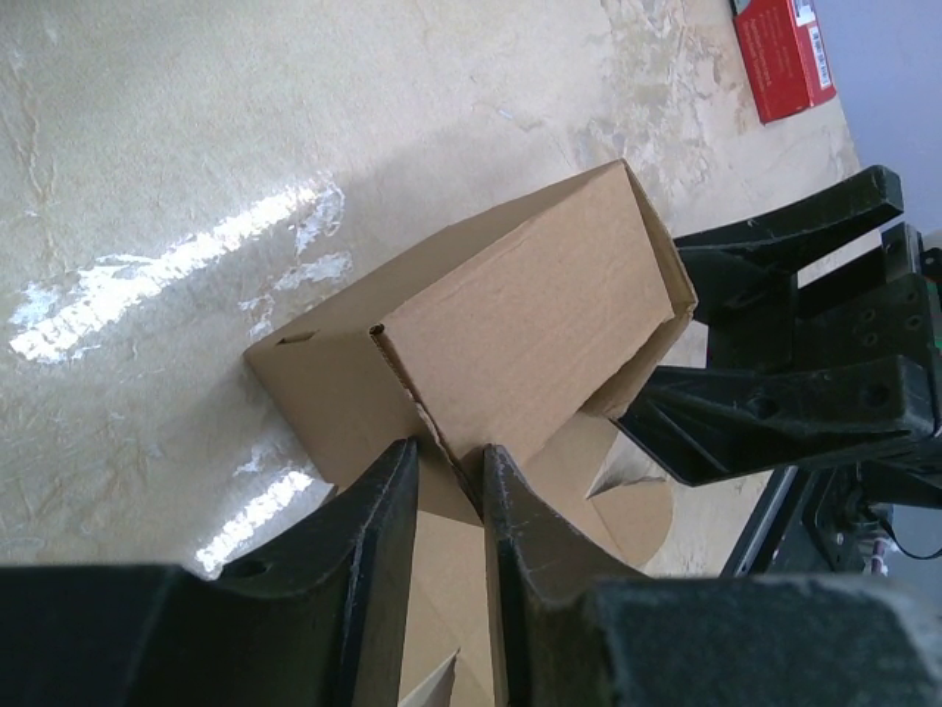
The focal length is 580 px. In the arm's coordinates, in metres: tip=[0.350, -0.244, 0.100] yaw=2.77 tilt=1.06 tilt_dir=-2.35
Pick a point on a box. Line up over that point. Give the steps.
Box: pixel (776, 30)
Going straight down, the gripper lands at: (448, 453)
Gap right in the image ≈ 0.326 m
Gap up in the image ≈ 0.288 m
Image right, in the arm's axes = (cos(yaw), sin(yaw)) = (cos(2.77), sin(2.77)) = (-0.932, 0.363)
Image up, in the arm's axes = (-sin(yaw), cos(yaw)) = (-0.363, -0.932)
Move = gap right * image right + gap up * image up = 0.326 * (-0.932, 0.363) + 0.288 * (-0.363, -0.932) = (-0.408, -0.150) m
New position = tip + move = (0.350, -0.244) + (-0.408, -0.150) = (-0.058, -0.394) m
Length of the move = sqrt((-0.408)^2 + (-0.150)^2) = 0.435 m
Lined up to begin with (within 0.02 m)? 0.435 >= 0.02, so no
